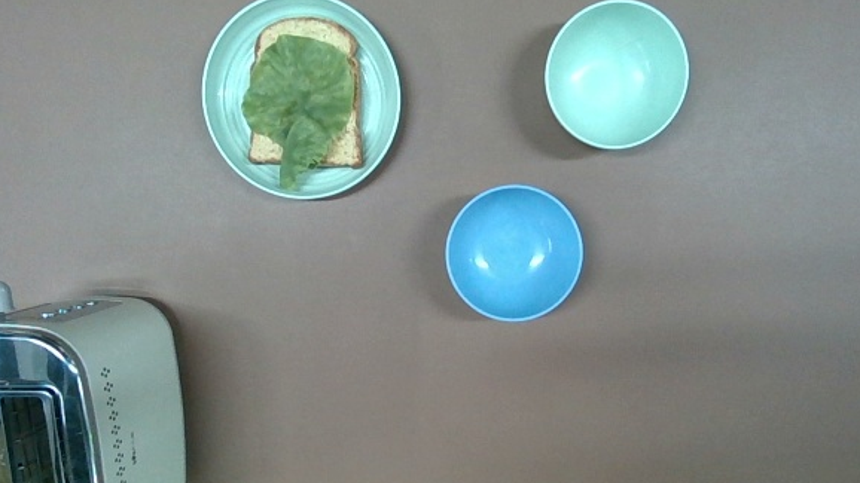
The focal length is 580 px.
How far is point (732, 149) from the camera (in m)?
0.60
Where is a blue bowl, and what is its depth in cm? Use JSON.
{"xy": [515, 240], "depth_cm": 61.4}
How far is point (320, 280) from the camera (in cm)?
63.2
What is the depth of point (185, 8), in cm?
58.3
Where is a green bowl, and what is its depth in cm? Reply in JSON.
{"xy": [616, 61], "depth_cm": 58.1}
